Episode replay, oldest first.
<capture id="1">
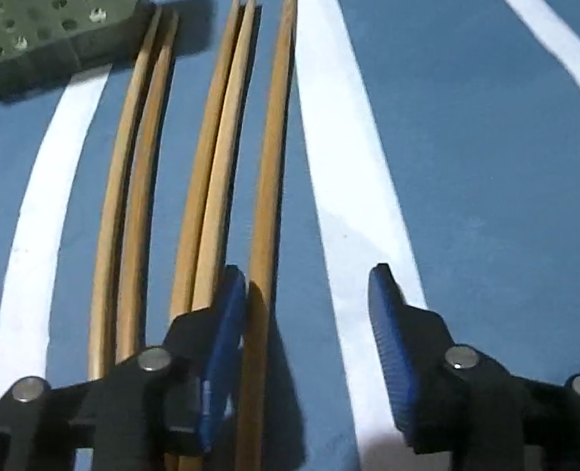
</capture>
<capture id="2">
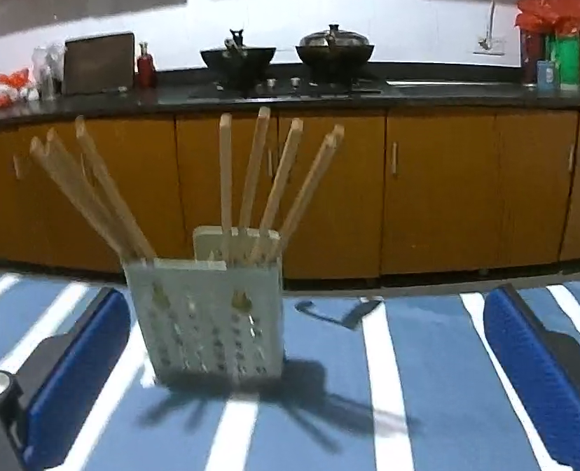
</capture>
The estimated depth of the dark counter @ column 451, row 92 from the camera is 1.525 m.
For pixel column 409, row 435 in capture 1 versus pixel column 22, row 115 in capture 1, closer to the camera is pixel column 409, row 435 in capture 1.
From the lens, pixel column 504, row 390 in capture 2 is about 0.372 m away.
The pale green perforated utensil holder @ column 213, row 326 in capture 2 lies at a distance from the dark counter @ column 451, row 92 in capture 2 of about 1.490 m.
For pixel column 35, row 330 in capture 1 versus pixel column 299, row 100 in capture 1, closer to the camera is pixel column 35, row 330 in capture 1.
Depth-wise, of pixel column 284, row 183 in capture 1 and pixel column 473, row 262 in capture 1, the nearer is pixel column 473, row 262 in capture 1.
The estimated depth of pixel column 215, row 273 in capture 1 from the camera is 0.142 m.
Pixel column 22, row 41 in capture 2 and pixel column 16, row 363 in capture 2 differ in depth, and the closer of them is pixel column 16, row 363 in capture 2.
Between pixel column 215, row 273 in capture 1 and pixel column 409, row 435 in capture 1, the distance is 0.088 m.
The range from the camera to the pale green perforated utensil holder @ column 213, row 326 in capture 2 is 0.368 m.
